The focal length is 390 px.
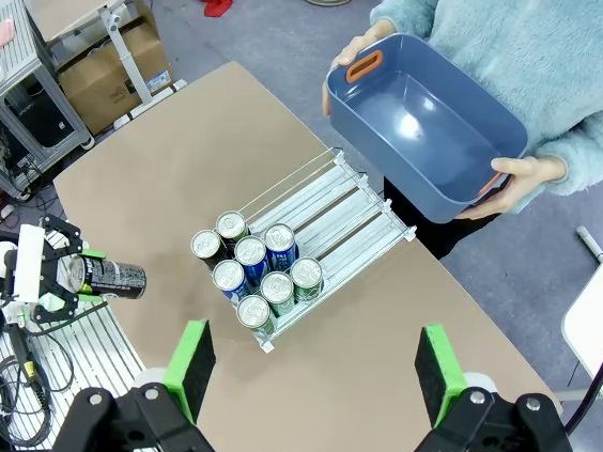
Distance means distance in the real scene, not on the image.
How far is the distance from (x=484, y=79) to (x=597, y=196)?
1928mm

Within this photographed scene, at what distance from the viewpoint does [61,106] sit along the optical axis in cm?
159.3

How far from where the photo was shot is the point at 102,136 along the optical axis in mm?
1971

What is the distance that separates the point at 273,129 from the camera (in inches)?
35.08

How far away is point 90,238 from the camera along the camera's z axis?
79.3 cm

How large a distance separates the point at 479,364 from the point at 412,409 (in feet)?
0.529

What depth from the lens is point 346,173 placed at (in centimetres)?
83.0

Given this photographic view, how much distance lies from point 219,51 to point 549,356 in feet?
8.248

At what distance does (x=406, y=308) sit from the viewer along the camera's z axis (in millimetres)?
716

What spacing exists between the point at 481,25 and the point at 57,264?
0.705 meters

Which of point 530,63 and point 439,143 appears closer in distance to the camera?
point 530,63

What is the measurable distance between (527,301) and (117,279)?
70.13 inches

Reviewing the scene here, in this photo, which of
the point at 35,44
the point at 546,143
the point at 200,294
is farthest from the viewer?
the point at 35,44

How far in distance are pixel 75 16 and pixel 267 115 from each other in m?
1.066

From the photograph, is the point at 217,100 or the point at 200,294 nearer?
the point at 200,294

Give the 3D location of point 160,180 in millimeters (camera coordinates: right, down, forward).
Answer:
(-326, -106, 846)

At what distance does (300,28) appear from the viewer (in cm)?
225.8

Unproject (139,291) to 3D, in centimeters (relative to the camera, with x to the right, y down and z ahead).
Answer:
(-23.8, 9.6, 52.6)

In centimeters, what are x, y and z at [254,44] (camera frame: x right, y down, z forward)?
(-29.3, -113.3, 220.5)

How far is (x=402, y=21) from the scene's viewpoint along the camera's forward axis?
2.088 feet

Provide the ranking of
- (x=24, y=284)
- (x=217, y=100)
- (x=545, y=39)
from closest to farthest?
1. (x=24, y=284)
2. (x=545, y=39)
3. (x=217, y=100)

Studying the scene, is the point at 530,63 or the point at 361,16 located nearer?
the point at 530,63

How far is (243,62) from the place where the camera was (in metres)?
2.149
